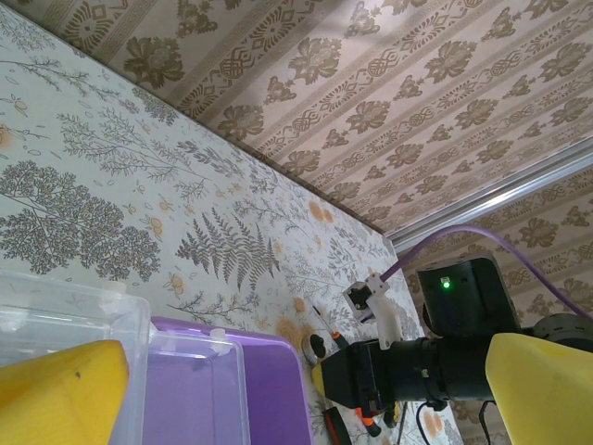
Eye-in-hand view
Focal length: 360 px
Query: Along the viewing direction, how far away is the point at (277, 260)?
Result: Somewhere near 18.6 inches.
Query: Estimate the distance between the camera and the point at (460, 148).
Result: Roughly 26.8 inches from the viewpoint.
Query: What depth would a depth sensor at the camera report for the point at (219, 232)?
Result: I'd estimate 16.0 inches.
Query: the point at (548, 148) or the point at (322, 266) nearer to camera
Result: Pretty sure it's the point at (322, 266).
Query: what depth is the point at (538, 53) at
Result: Maybe 20.5 inches.
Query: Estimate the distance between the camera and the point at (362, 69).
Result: About 19.2 inches from the camera.
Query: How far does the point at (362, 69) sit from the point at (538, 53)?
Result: It comes to 10.6 inches.
